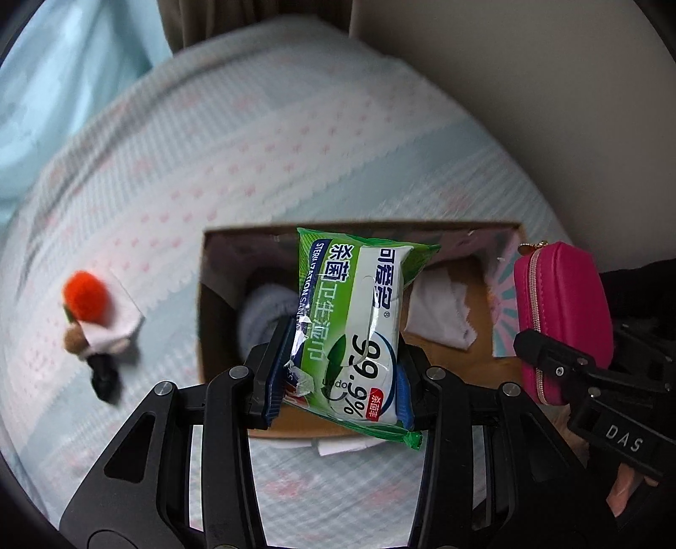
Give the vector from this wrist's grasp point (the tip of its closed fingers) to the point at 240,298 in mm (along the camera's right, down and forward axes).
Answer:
(-103, 6, 130)

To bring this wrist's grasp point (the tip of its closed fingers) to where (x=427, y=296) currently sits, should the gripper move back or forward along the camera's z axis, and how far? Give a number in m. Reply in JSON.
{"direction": "forward", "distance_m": 0.159}

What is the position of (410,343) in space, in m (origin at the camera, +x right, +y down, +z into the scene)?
(0.083, 0.096, 0.282)

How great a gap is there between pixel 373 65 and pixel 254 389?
591 millimetres

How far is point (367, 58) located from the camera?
0.444 meters

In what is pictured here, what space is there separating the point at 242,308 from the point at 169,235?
0.584ft

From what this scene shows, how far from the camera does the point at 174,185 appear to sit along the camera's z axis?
32.2cm

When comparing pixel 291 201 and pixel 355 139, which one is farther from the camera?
pixel 355 139

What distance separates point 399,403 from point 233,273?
0.218m

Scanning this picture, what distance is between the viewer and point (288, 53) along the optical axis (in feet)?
1.390

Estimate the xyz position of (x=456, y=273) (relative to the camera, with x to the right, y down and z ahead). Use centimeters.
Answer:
(14.8, 1.7, 30.3)

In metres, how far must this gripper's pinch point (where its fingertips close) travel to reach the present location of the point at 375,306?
0.050

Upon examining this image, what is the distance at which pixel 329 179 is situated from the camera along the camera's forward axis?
0.339m

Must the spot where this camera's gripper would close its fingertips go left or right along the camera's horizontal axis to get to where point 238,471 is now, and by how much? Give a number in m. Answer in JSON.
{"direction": "left", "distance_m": 0.021}

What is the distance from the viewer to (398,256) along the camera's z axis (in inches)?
3.72

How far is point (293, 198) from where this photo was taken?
327 mm

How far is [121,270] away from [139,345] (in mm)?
114

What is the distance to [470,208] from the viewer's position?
13.54 inches

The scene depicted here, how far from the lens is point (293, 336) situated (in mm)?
94

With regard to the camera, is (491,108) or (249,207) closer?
(249,207)

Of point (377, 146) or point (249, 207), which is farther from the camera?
point (377, 146)

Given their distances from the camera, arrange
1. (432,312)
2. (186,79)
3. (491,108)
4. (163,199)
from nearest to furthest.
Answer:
(432,312) → (163,199) → (186,79) → (491,108)

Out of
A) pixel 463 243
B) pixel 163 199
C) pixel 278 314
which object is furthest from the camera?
pixel 163 199

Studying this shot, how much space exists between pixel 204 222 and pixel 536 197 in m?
0.562

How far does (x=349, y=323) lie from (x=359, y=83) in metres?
0.481

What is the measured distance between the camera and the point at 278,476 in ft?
0.733

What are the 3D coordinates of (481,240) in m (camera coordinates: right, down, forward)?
(0.157, -0.022, 0.255)
